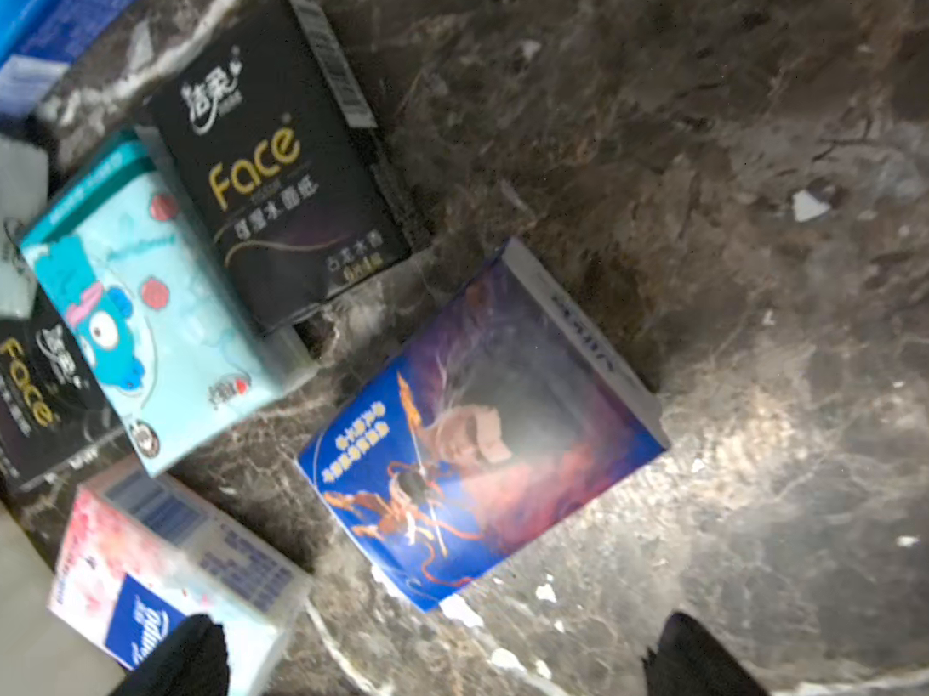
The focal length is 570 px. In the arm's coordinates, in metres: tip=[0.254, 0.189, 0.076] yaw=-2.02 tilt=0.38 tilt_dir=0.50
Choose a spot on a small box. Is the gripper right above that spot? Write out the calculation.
Small box: at (157, 558)
Spot straight below the gripper: (489, 493)
Error right in the picture ≈ -0.098 m
Error up in the picture ≈ -0.037 m
Picture right, in the arm's axes = (cos(yaw), sin(yaw)) = (cos(-2.02), sin(-2.02)) = (-0.434, -0.901)
Picture up, in the arm's axes = (-sin(yaw), cos(yaw)) = (0.901, -0.434)
Move = error right · picture right + error up · picture up = -0.098 · (-0.434, -0.901) + (-0.037) · (0.901, -0.434) = (0.009, 0.104) m
Goal = tip + move = (0.254, 0.189) + (0.009, 0.104) = (0.263, 0.293) m
Distance to move = √(0.009² + 0.104²) = 0.104 m
Lined up (within 0.02 m)? 0.104 ≥ 0.02, so no
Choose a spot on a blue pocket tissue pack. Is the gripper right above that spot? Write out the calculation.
Blue pocket tissue pack: at (117, 250)
Spot straight below the gripper: (489, 493)
Error right in the picture ≈ -0.099 m
Error up in the picture ≈ 0.050 m
Picture right, in the arm's axes = (cos(yaw), sin(yaw)) = (cos(-2.02), sin(-2.02)) = (-0.434, -0.901)
Picture up, in the arm's axes = (-sin(yaw), cos(yaw)) = (0.901, -0.434)
Move = error right · picture right + error up · picture up = -0.099 · (-0.434, -0.901) + 0.050 · (0.901, -0.434) = (0.088, 0.067) m
Goal = tip + move = (0.254, 0.189) + (0.088, 0.067) = (0.342, 0.256) m
Distance to move = √(0.088² + 0.067²) = 0.111 m
Lined up (within 0.02 m)? 0.111 ≥ 0.02, so no
